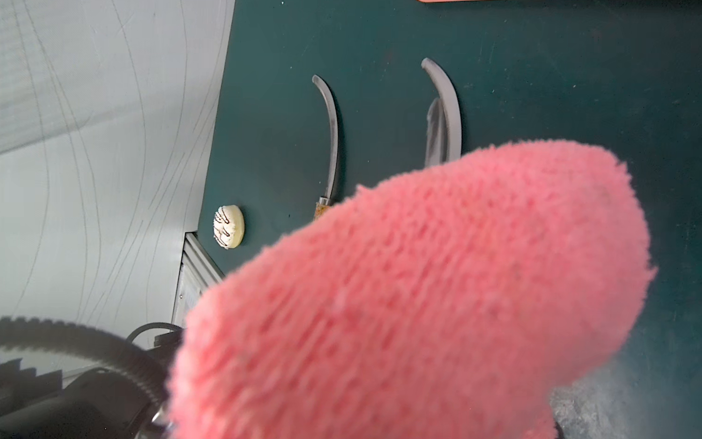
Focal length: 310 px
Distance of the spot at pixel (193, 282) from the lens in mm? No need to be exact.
725 millimetres
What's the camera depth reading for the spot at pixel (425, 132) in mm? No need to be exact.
310 millimetres
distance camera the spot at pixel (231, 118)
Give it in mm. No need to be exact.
610 millimetres
